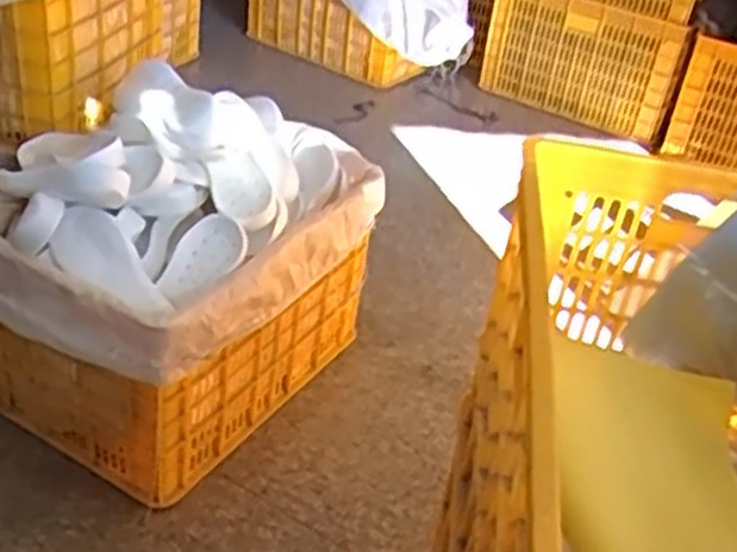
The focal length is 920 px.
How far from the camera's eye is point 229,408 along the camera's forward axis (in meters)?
1.615

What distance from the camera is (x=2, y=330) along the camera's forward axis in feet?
5.018

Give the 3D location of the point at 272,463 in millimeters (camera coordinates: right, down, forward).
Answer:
(-175, 341, 1664)

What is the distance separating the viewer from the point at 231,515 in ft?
5.124

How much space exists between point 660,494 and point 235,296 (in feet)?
2.296

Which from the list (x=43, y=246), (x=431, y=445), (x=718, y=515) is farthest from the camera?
(x=431, y=445)

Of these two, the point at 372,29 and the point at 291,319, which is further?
the point at 372,29

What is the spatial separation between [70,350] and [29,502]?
0.966 ft

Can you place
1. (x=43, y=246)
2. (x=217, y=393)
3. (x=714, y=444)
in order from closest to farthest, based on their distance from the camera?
(x=714, y=444)
(x=43, y=246)
(x=217, y=393)

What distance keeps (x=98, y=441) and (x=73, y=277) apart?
1.077 ft

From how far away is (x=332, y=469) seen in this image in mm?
1691

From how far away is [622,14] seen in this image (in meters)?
2.715

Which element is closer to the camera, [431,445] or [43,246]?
[43,246]

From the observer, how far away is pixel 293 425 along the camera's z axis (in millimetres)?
1763

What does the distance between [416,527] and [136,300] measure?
0.626m

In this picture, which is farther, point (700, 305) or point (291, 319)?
point (291, 319)

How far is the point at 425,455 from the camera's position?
173.0 centimetres

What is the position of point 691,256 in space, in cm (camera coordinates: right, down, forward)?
(39.0, -2.4, 112.6)

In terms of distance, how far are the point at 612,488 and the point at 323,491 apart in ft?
2.418

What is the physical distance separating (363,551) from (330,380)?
1.373 ft

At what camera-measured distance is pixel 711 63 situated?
2727mm

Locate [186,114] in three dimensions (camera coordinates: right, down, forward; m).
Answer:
(-0.296, -0.262, 1.480)

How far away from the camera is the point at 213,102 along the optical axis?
1.475 m
